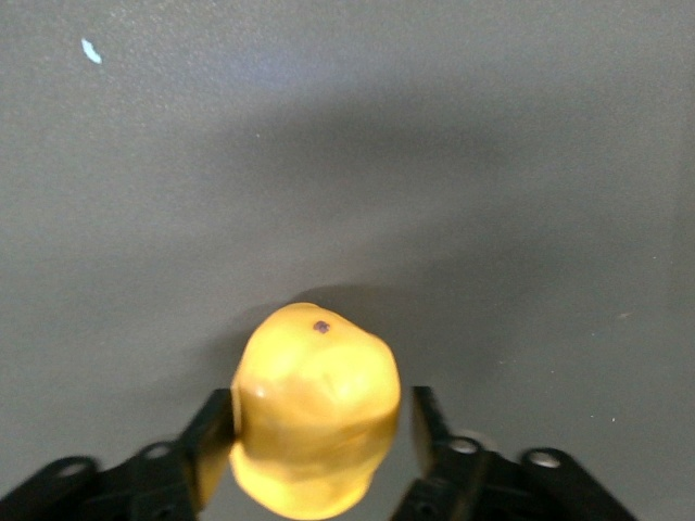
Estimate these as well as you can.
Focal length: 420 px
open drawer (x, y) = Not in the image
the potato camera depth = 127 mm
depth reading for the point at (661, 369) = 204 mm
